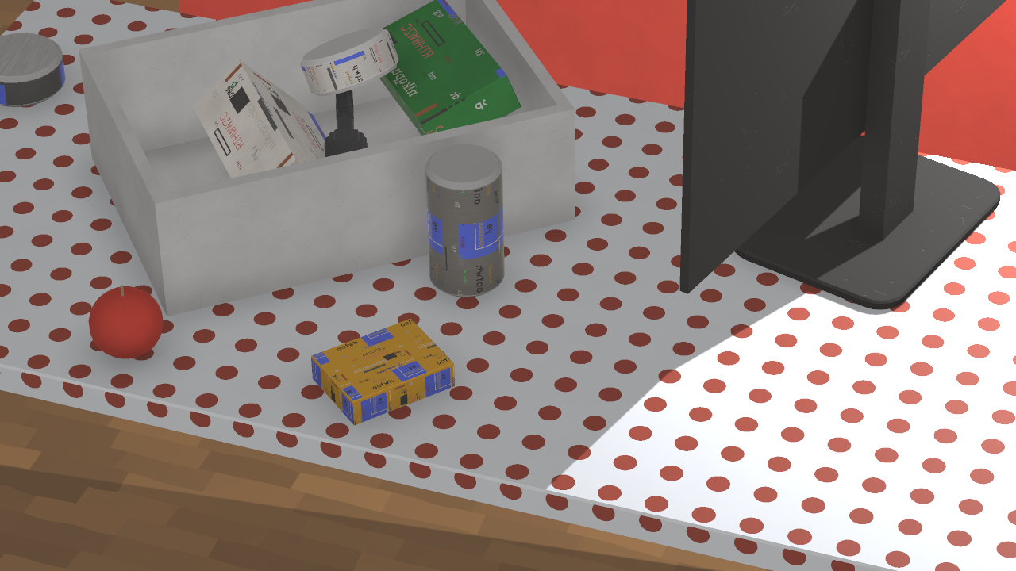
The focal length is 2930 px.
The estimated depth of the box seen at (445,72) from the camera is 2.6 m.
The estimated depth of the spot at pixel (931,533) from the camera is 2.3 m.
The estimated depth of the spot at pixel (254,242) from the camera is 2.5 m.
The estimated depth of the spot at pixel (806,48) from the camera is 2.4 m.
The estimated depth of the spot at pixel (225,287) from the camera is 2.5 m.
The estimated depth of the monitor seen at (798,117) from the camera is 2.4 m.
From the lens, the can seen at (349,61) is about 2.6 m away.
